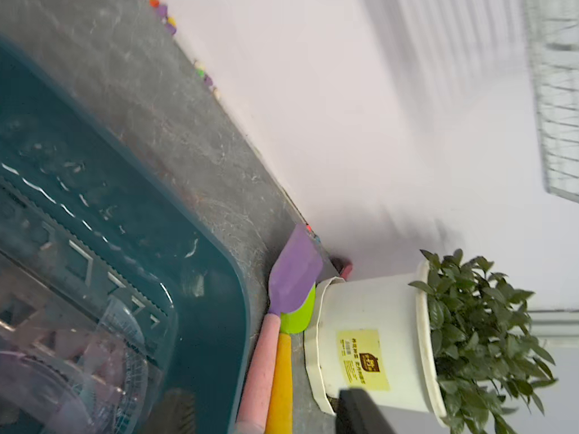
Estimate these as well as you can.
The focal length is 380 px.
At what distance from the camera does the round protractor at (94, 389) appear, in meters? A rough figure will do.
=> 0.22 meters.
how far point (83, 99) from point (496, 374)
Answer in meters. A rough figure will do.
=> 0.43 meters.
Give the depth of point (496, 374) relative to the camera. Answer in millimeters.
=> 393 millimeters.
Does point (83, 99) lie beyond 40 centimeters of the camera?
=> No.
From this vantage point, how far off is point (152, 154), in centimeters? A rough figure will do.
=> 29 centimeters.
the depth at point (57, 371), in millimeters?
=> 202 millimeters.
